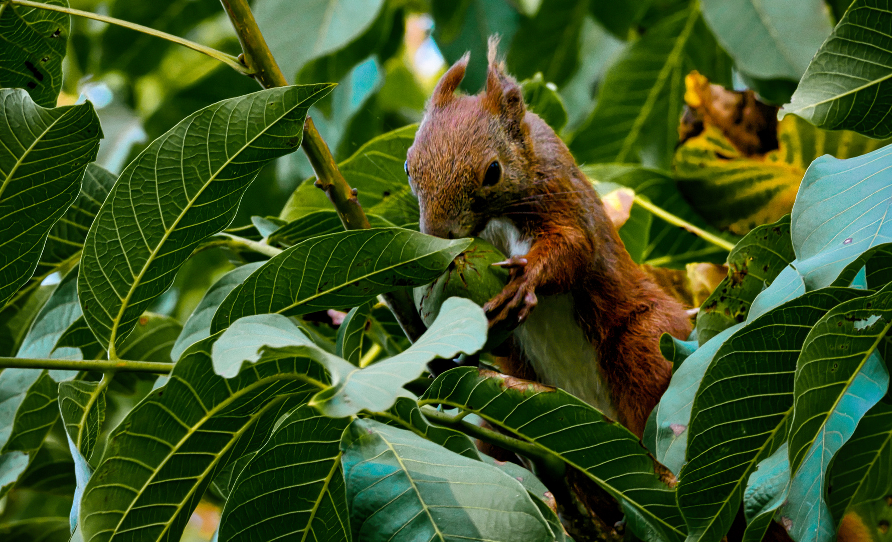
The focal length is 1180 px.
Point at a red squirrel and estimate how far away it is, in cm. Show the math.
Location: (545, 246)
Edges: (438, 82), (650, 412)
Apparent span = sqrt((650 - 438)**2 + (412 - 82)**2) = 392 px
True span ~ 18.1 cm
Depth = focal length * true span / apparent span = 1180 * 18.1 / 392 = 54.5 cm
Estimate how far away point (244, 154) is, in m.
0.388
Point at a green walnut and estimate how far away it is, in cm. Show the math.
Location: (468, 286)
Edges: (421, 317), (505, 259)
Apparent span = sqrt((505 - 421)**2 + (317 - 259)**2) = 102 px
True span ~ 3.6 cm
Depth = focal length * true span / apparent span = 1180 * 3.6 / 102 = 41.6 cm
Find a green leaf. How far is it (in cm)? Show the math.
Location: (179, 201)
Edges: (85, 317), (324, 84)
Apparent span = sqrt((324 - 85)**2 + (317 - 84)**2) = 334 px
True span ~ 11.1 cm
Depth = focal length * true span / apparent span = 1180 * 11.1 / 334 = 39.2 cm
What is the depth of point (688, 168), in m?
0.651
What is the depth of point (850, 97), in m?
0.405
